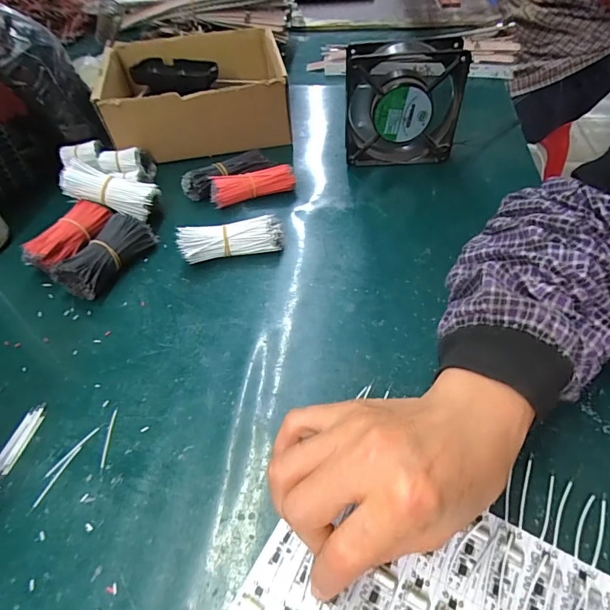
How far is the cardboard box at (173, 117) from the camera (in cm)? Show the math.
Endpoints: (93, 103), (287, 80)
Actual size ≈ 26.0 cm
Size in the image = √((287 − 93)² + (103 − 80)²) = 195 px
Focal length ≈ 410 px
Depth = focal length × actual size / size in the image = 410 × 26.0 / 195 = 54.7 cm
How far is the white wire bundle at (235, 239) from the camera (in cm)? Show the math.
Endpoints: (177, 247), (283, 231)
Actual size ≈ 10.4 cm
Size in the image = √((283 − 177)² + (247 − 231)²) = 107 px
Depth = focal length × actual size / size in the image = 410 × 10.4 / 107 = 39.9 cm
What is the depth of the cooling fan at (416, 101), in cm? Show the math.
Endpoints: (410, 39), (410, 164)
Actual size ≈ 13.8 cm
Size in the image = 164 − 39 = 125 px
Depth = focal length × actual size / size in the image = 410 × 13.8 / 125 = 45.3 cm
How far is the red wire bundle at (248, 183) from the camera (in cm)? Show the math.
Endpoints: (210, 194), (295, 178)
Actual size ≈ 9.6 cm
Size in the image = √((295 − 210)² + (194 − 178)²) = 86 px
Depth = focal length × actual size / size in the image = 410 × 9.6 / 86 = 45.8 cm
